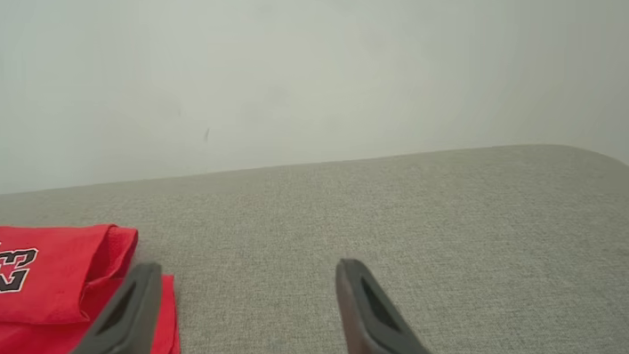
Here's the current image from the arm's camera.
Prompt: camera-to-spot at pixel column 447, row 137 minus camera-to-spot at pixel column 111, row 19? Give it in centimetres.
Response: Approximately 8.6 centimeters.

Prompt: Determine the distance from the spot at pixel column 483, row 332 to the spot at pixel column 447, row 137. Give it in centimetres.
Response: I'd say 42.3 centimeters.

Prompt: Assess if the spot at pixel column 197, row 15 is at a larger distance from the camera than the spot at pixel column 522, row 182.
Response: Yes.

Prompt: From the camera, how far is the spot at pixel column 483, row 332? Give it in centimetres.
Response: Around 22.6 centimeters.

